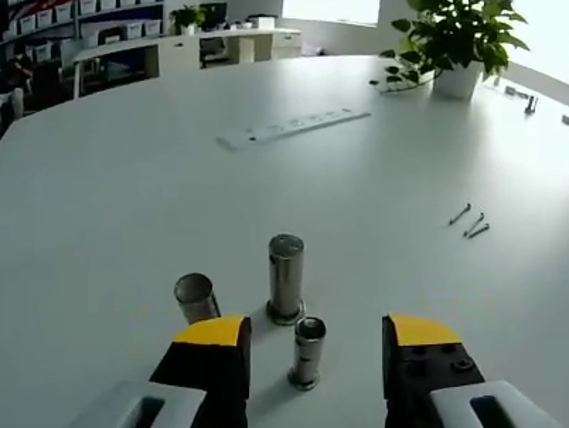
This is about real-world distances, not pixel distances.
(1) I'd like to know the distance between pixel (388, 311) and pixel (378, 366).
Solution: About 0.05 meters, straight-line.
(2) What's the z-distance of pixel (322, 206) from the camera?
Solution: About 0.30 meters from the camera.
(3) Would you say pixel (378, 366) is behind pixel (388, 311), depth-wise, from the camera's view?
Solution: no
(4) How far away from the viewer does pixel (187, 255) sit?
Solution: Pixel (187, 255) sits about 0.24 meters away.
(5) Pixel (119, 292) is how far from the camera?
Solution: The camera is 0.20 meters from pixel (119, 292).
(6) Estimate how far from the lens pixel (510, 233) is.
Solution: Roughly 0.26 meters from the viewpoint.
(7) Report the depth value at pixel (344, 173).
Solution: I'd say 0.35 meters.
